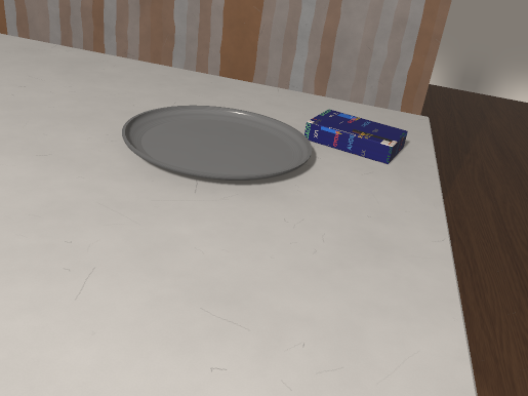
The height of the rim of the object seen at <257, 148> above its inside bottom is 1 cm.
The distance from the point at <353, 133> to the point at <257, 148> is 11 cm.
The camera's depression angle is 27°.
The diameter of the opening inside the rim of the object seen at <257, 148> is 19 cm.
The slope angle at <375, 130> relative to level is 0°.
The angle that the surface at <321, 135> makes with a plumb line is 0°.
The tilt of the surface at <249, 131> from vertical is 90°.
